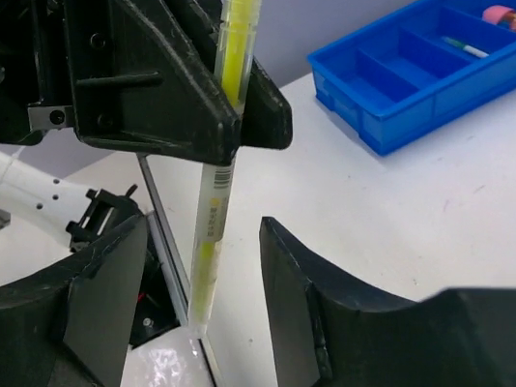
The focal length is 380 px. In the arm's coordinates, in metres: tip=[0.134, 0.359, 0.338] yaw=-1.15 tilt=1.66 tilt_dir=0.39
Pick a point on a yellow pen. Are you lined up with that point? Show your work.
Yellow pen: pixel (232, 76)
Going straight down, the gripper lands at: (201, 224)
Error right in the image ≈ 0.031 m
Error up in the image ≈ 0.003 m
Image right, in the arm's axes = (cos(yaw), sin(yaw)) = (cos(-1.15), sin(-1.15)) = (0.408, -0.913)
Image up, in the arm's axes = (-sin(yaw), cos(yaw)) = (0.913, 0.408)
Move = error right × image right + error up × image up = 0.031 × (0.408, -0.913) + 0.003 × (0.913, 0.408) = (0.015, -0.027) m
Target = tip + move = (0.134, 0.359) + (0.015, -0.027) = (0.149, 0.332) m
Distance to move = √(0.015² + (-0.027)²) = 0.031 m
Lined up (within 0.02 m)? 0.031 ≥ 0.02, so no
